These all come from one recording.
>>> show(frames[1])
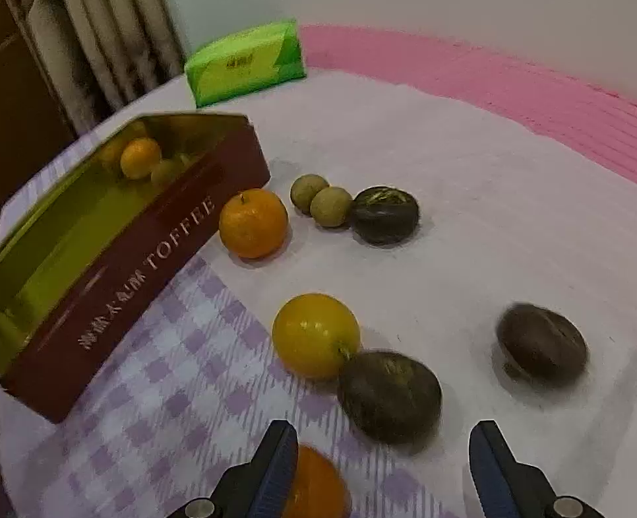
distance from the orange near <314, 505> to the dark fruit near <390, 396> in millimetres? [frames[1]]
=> Roughly 46 mm
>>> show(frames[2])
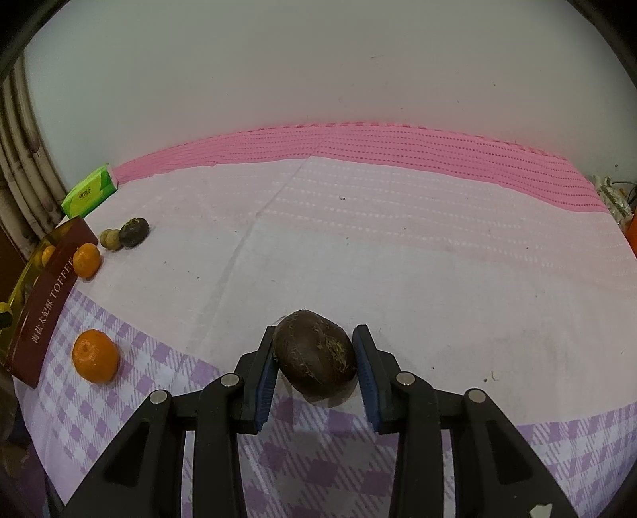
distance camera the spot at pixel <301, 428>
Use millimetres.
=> Roughly 100 mm
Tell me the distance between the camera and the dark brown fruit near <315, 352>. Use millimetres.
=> Roughly 92 mm
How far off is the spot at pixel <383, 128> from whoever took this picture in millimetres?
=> Roughly 321 mm
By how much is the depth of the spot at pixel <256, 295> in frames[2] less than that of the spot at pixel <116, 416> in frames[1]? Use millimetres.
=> 34 mm
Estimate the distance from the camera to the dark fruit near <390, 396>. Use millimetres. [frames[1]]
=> Roughly 134 mm
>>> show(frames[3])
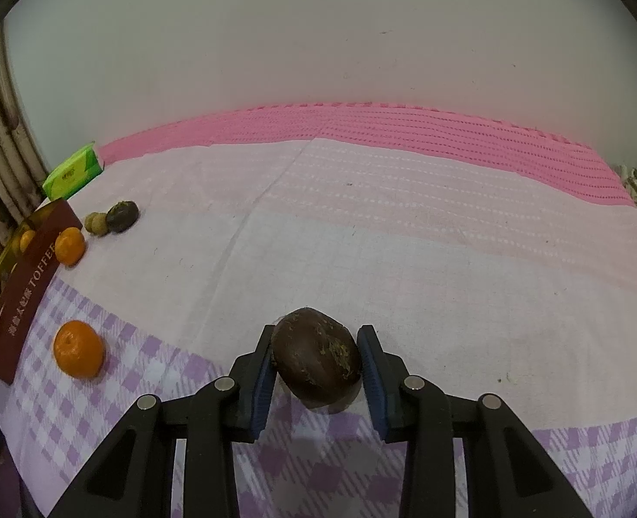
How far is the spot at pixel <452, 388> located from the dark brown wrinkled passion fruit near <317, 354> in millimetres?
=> Roughly 72 mm
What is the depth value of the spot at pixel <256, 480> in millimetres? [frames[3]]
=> Roughly 85 mm
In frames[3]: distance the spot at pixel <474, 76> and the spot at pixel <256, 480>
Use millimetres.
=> Roughly 481 mm
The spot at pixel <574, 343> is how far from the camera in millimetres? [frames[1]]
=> Roughly 132 mm
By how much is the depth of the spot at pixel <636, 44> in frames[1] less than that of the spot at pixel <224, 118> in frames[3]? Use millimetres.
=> 132 mm
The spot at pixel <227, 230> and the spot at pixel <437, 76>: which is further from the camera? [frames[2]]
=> The spot at pixel <437, 76>
